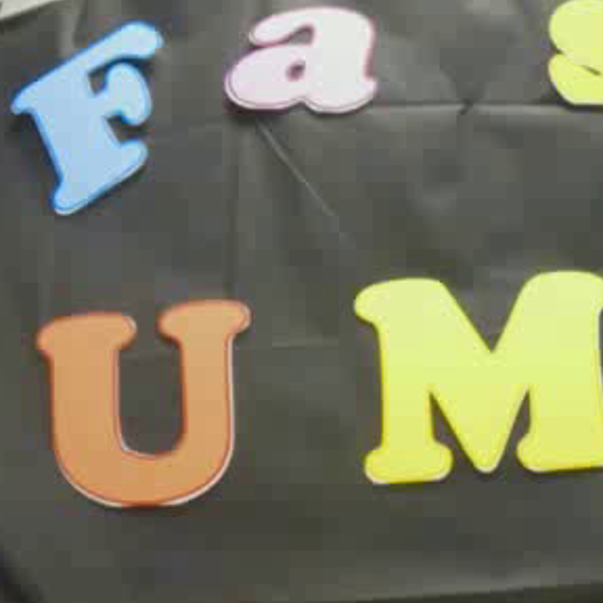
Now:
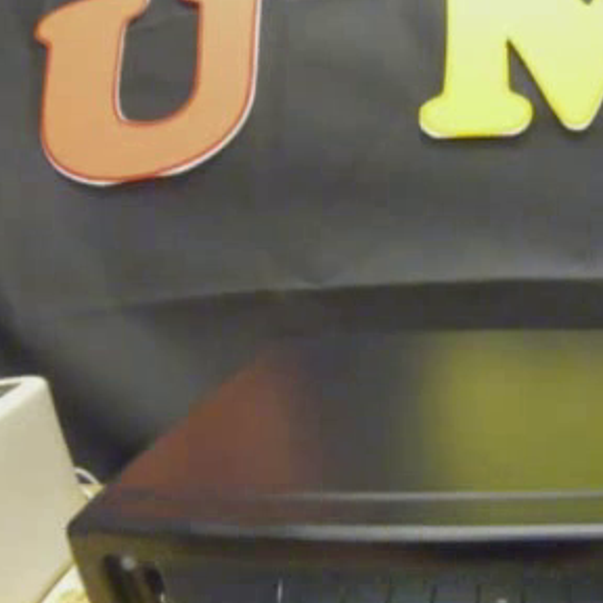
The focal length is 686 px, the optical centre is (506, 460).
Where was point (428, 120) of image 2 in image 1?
[371, 469]
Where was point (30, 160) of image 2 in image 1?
[47, 469]
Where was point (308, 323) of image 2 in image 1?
out of view
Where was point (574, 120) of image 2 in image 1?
[484, 463]
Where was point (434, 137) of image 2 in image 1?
[377, 482]
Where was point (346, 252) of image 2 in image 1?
[317, 573]
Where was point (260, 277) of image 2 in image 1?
[251, 591]
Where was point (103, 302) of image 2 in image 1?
[124, 601]
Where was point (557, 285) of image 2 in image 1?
[479, 594]
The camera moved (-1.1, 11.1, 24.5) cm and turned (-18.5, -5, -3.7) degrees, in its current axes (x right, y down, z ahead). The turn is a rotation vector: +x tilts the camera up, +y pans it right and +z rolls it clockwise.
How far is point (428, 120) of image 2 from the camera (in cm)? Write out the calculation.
Same point in image 1: (371, 469)
Lens distortion: too large to triangulate
Estimated depth: about 61.8 cm
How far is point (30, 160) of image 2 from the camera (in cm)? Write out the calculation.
Same point in image 1: (47, 469)
Lens distortion: too large to triangulate
Estimated depth: about 58.5 cm
